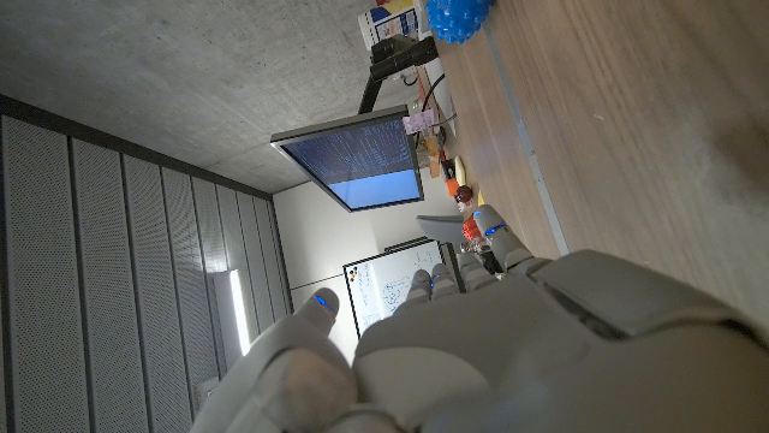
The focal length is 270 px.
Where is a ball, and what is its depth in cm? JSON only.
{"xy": [460, 18], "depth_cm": 24.5}
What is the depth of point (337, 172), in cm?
91.2
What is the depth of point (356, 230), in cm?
246.3
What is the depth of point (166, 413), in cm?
128.5
